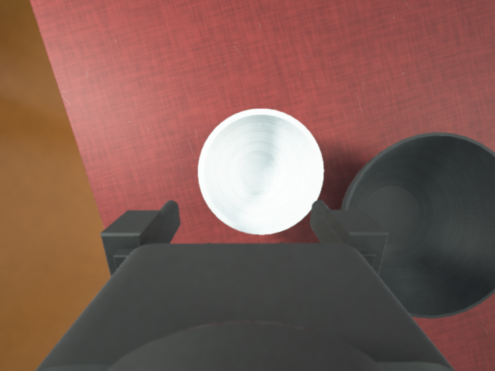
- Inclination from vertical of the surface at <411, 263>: 47 deg
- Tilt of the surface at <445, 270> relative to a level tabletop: 57 deg
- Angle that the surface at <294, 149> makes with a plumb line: 34 deg
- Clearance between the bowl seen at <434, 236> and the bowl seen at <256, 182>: 0.023 m
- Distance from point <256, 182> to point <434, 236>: 0.214 m
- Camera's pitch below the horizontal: 87 deg
